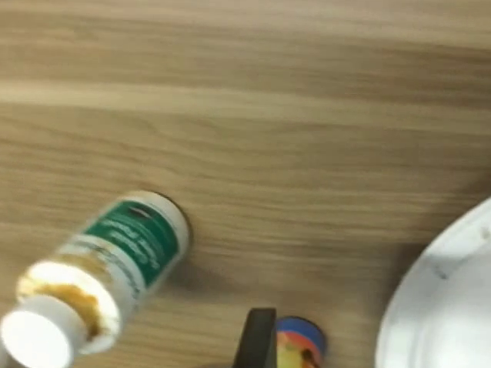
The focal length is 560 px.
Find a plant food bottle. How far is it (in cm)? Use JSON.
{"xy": [82, 289], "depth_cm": 20.9}
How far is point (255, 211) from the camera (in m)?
0.267
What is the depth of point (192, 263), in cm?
28.7
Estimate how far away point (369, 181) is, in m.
0.250
